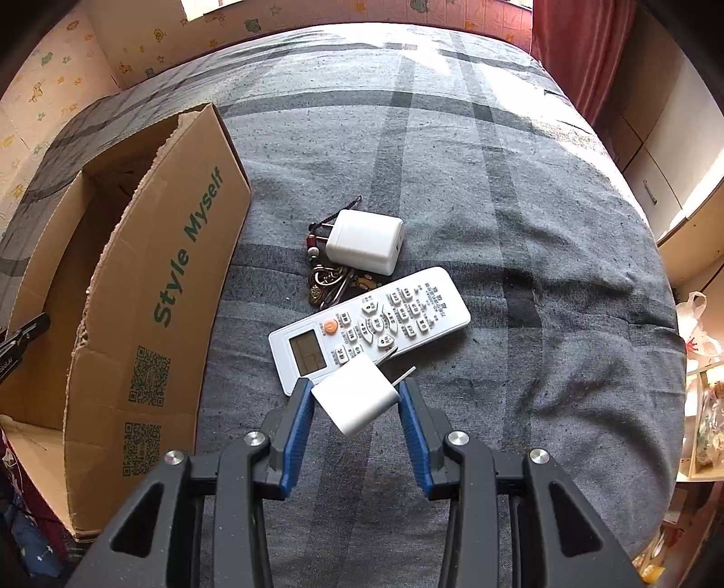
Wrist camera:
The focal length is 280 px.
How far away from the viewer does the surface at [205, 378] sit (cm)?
18.6
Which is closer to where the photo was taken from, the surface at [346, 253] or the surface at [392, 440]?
surface at [392, 440]
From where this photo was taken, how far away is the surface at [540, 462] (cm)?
5.8
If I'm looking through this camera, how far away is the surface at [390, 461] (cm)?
15.9
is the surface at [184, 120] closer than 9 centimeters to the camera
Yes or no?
no
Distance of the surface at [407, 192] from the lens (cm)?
23.5
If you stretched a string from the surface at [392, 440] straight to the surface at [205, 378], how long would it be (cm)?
14.3
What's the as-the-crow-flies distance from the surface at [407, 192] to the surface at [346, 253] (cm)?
9.3
